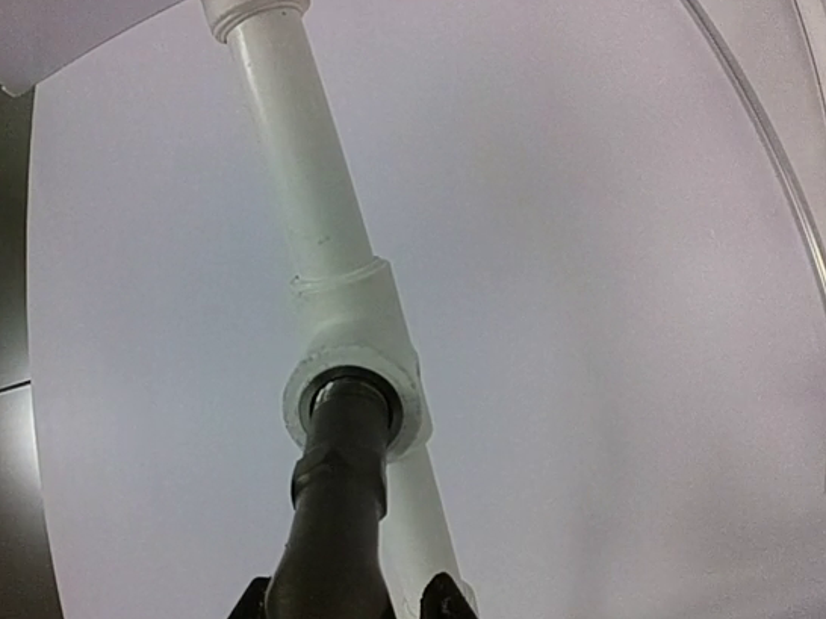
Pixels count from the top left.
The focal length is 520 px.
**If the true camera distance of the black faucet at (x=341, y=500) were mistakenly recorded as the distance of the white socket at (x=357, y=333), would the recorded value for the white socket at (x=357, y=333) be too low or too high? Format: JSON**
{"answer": "too low"}

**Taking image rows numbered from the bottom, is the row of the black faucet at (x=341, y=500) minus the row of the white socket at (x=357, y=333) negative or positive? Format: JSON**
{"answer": "negative"}

